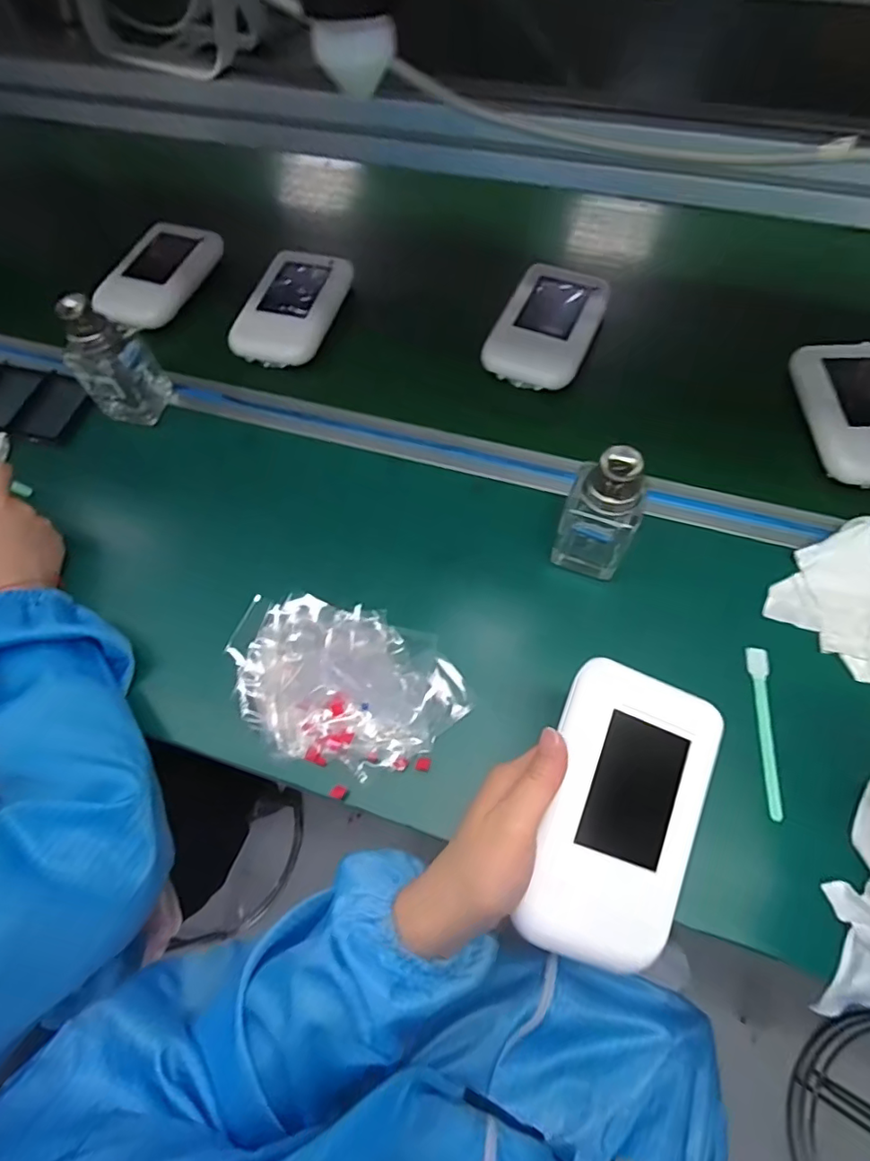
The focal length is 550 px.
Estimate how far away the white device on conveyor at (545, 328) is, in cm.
56.1
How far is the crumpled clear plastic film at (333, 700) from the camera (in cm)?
40.9
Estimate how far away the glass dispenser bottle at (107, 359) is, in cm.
52.1
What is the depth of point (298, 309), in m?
0.585
